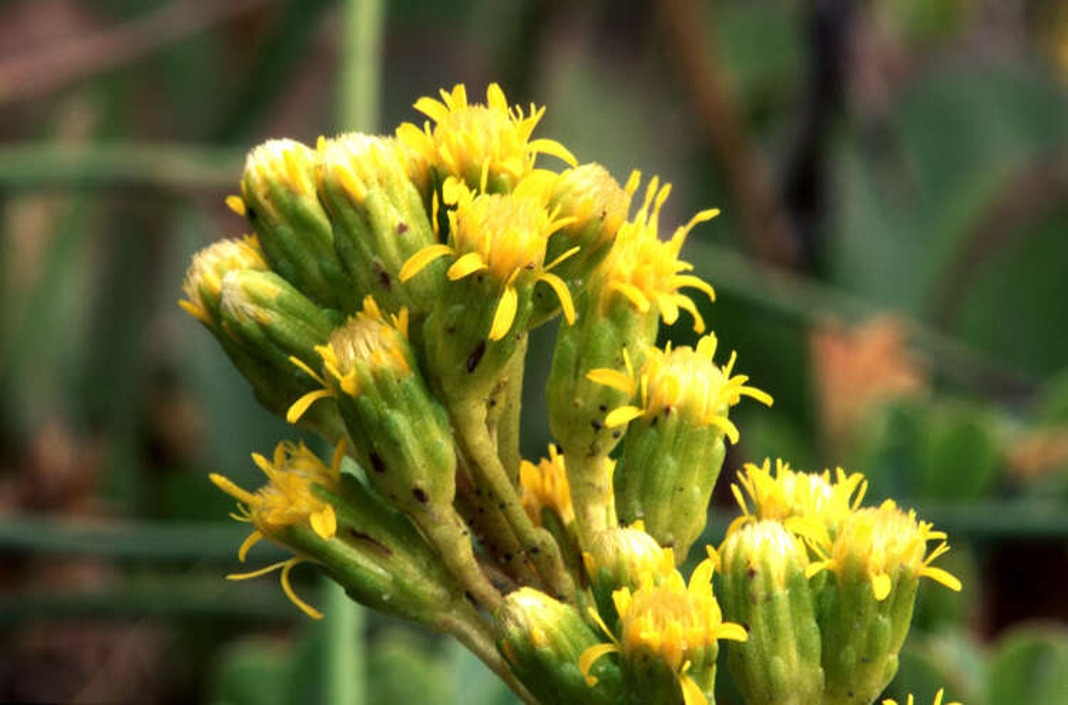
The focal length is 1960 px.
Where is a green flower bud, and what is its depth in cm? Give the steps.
Location: (400, 433)
Edge pixels: (349, 319), (491, 607)
Size in the image = √((491 - 349)² + (607 - 319)²) = 321 px
Physical size ≈ 1.1 cm
Depth = focal length × physical size / size in the image = 1960 × 1.1 / 321 = 6.7 cm
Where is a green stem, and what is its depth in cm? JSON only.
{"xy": [509, 497], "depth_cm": 7.1}
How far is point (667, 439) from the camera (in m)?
0.073
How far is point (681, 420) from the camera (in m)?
0.073
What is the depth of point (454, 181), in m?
0.072
